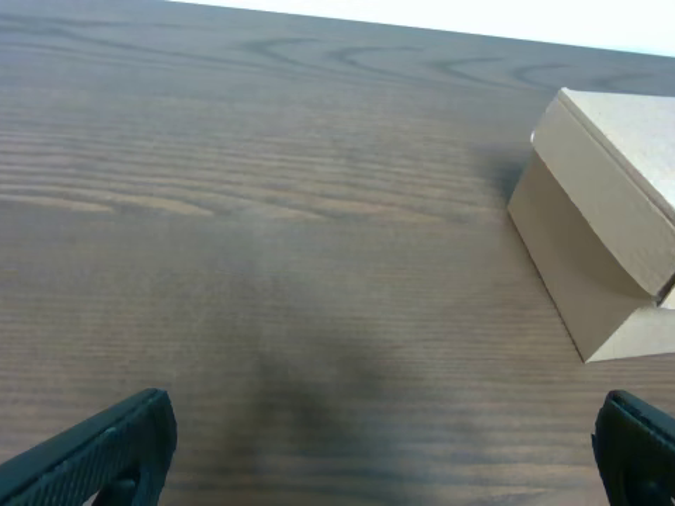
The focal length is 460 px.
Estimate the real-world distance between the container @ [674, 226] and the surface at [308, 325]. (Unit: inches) About 7.3 in apart.
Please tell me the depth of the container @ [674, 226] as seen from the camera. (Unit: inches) The container @ [674, 226] sits about 7.2 in away.
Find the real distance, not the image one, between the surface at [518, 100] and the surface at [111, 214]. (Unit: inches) Close to 15.3 in.
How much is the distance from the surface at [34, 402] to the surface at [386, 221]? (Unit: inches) 8.7 in
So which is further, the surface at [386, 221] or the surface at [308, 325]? The surface at [386, 221], I'd say.
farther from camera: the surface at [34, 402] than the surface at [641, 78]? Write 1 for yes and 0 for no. 0
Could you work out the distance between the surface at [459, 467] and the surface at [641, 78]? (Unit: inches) 21.8 in
